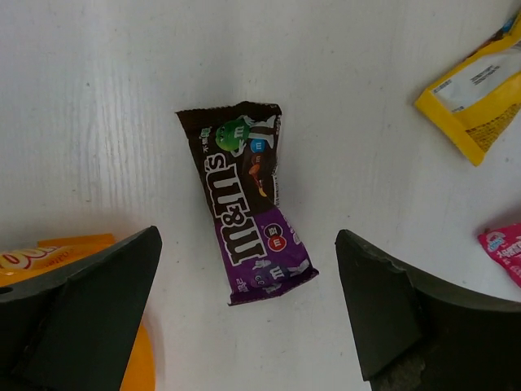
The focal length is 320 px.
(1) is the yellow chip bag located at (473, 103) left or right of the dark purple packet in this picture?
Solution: Right.
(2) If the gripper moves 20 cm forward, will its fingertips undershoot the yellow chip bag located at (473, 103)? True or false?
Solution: False.
